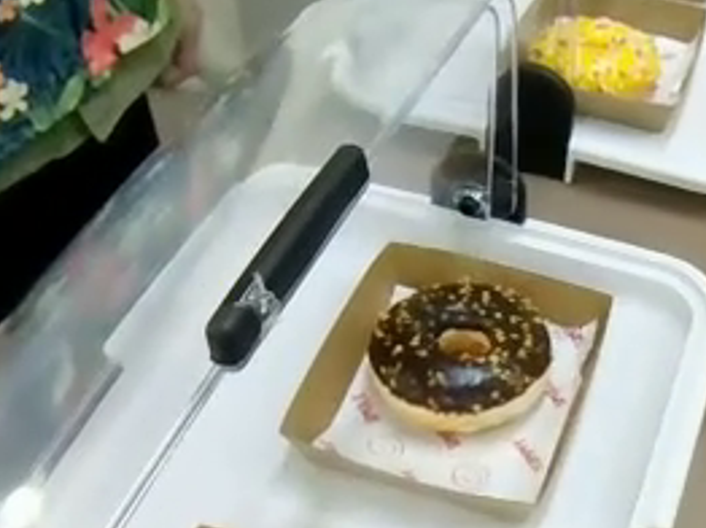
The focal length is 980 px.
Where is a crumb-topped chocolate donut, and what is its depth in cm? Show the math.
Position in the image: (462, 359)
Endpoints: (379, 385), (545, 329)
Apparent size = √((545 - 379)² + (385 - 329)²) = 175 px
Physical size ≈ 8.9 cm
Distance from the camera = focal length × physical size / apparent size = 980 × 8.9 / 175 = 49.8 cm
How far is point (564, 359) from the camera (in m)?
0.523
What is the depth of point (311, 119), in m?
0.358
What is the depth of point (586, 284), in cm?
55.6
